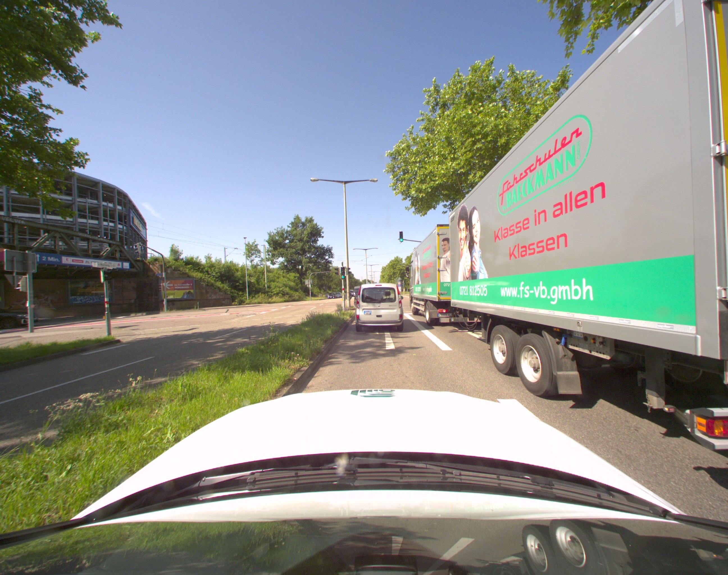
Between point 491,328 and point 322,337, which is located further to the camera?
point 322,337

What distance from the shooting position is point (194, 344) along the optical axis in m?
9.17

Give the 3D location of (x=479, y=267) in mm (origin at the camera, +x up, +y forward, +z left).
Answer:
(369, 5599, -2260)

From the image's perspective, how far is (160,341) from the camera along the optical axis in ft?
34.7

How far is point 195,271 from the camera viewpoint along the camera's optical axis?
130 feet

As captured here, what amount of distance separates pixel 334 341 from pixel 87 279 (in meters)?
40.0

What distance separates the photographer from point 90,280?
3171 cm

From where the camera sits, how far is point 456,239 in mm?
7163

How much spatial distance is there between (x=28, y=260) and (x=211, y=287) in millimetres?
23360

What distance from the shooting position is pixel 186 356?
7223 millimetres

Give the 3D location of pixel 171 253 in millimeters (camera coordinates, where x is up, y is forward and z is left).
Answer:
(4583, 39097, 28398)

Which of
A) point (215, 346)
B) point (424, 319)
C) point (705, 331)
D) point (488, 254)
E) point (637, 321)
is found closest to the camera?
point (705, 331)

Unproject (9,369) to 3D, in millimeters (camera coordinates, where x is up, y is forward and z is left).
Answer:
(-2128, 7056, 9319)

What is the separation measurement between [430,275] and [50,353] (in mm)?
12075

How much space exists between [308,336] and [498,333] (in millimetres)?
4228

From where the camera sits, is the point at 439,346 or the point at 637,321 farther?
the point at 439,346

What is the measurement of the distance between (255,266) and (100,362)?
4902 centimetres

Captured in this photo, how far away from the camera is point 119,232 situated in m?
67.3

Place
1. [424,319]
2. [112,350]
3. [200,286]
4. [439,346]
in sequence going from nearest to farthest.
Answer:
[439,346], [112,350], [424,319], [200,286]

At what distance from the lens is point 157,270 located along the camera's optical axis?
35421mm

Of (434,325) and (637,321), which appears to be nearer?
(637,321)

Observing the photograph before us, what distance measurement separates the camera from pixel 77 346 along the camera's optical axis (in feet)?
30.3

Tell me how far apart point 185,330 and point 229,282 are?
1226 inches
